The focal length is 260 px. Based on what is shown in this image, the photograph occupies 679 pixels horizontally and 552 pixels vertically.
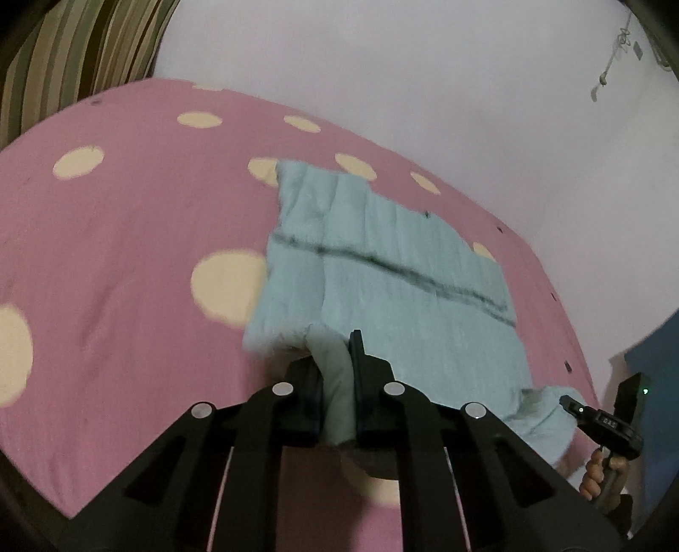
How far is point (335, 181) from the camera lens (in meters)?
0.414

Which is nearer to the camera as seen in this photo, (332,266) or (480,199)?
(332,266)

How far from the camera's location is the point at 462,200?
833mm

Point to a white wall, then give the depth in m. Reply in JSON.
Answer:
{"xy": [382, 85], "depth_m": 0.655}

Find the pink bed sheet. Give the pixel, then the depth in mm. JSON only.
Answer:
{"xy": [127, 255], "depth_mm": 192}

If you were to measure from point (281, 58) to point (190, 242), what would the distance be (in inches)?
29.39

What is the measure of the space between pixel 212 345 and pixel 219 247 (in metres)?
0.113

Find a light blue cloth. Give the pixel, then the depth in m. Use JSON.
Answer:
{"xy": [382, 263], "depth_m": 0.340}

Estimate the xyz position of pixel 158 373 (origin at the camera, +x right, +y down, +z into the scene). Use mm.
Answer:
(-136, 71, 151)

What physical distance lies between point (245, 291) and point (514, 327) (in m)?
0.500

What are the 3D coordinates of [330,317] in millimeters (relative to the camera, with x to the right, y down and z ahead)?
(-9, 37, 243)

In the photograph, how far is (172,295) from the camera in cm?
19.6

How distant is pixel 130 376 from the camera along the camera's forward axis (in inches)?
5.35

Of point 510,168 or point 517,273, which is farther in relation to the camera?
point 510,168

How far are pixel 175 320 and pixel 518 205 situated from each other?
121.7cm

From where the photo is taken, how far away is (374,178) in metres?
0.573

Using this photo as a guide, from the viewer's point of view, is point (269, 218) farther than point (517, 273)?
No

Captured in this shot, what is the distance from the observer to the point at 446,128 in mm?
735

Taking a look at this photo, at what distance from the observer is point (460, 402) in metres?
0.247

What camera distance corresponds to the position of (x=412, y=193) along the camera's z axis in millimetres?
623
